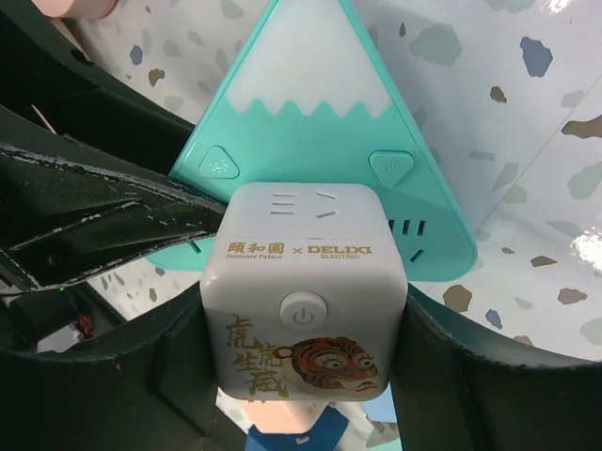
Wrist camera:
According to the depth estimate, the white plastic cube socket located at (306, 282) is 9.8 cm from the camera.
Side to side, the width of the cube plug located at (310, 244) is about 5.5 cm.
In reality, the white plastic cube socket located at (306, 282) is 5.5 cm wide.
